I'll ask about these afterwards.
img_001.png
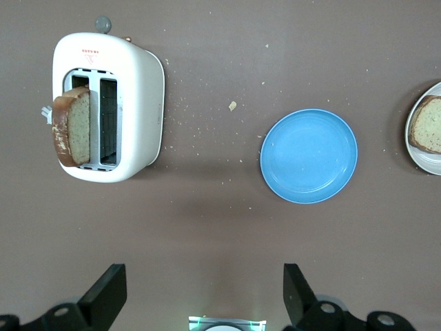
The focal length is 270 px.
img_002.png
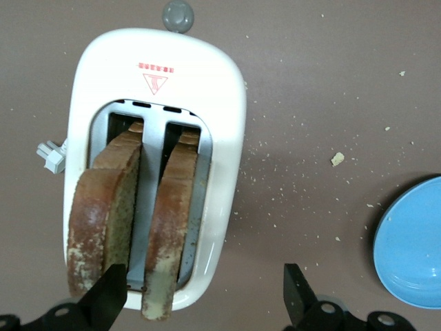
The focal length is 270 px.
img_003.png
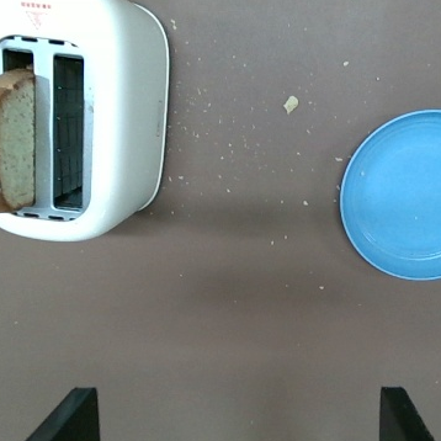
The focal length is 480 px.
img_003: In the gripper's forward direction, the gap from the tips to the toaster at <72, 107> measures 27.0 cm.
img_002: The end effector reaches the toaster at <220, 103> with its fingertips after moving 0.9 cm to the right, 10.5 cm up and 3.2 cm forward.
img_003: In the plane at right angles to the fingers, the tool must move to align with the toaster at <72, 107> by 16.7 cm to the left and 13.6 cm up.
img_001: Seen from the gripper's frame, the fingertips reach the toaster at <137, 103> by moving 11.8 cm to the left, 13.8 cm up and 25.0 cm forward.
